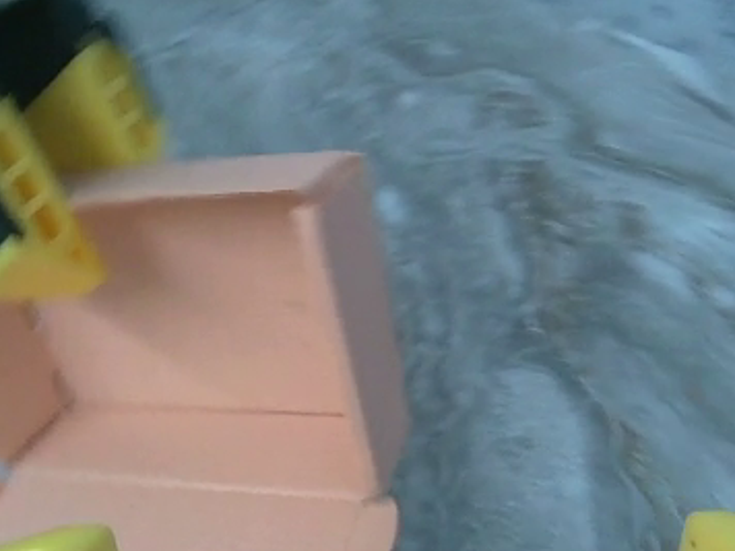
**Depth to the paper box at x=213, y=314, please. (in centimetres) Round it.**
28 centimetres.

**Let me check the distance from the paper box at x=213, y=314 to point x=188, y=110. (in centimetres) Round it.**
31 centimetres.

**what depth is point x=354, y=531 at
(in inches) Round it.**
10 inches.

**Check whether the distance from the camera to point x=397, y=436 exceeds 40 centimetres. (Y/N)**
N.

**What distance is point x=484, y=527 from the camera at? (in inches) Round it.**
13 inches.

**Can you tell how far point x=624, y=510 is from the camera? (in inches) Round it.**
13 inches.

